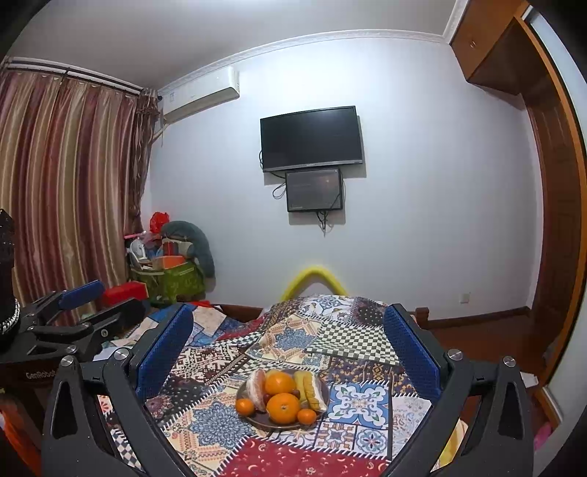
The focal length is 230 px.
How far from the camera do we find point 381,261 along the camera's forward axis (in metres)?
1.53

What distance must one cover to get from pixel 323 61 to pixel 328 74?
0.15 m

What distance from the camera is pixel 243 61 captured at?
156.2cm

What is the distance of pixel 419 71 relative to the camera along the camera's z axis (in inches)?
46.05

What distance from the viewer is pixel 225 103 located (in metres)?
1.68

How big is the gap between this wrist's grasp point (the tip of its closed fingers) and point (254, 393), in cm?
35.5

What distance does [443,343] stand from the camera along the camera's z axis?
1.26m

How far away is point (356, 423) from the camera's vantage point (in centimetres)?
30.3

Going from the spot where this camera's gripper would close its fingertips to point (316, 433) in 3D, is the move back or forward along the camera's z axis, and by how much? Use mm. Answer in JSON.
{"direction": "forward", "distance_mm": 162}

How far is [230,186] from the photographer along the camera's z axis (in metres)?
1.77

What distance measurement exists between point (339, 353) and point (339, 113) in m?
1.48

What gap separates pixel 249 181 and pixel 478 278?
2011 mm

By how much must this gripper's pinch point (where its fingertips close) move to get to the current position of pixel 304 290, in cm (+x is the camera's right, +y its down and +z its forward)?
(13.3, 32.5, 158.1)

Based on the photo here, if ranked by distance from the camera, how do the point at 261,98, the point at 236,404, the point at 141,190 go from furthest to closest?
1. the point at 141,190
2. the point at 261,98
3. the point at 236,404

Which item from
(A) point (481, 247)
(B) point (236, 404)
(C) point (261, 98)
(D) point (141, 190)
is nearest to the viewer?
(B) point (236, 404)

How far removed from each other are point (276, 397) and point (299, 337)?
1.166 feet

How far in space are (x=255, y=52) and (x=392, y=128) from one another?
4.529ft

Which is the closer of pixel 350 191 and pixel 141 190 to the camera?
pixel 350 191

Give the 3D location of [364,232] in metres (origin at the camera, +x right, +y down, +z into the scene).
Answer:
(0.548, -0.075, 1.537)

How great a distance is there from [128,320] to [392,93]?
1.88 metres

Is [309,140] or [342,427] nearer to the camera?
[342,427]

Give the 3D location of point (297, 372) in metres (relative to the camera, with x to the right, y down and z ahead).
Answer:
(0.024, 0.291, 0.452)

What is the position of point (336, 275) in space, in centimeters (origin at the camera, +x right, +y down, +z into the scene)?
(36.3, 23.6, 164.3)

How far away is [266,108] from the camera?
5.222 ft

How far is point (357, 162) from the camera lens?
140.9 centimetres

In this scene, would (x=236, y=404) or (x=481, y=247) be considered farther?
(x=481, y=247)

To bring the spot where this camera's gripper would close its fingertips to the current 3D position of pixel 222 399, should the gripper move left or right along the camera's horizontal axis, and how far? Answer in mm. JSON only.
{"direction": "left", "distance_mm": 138}
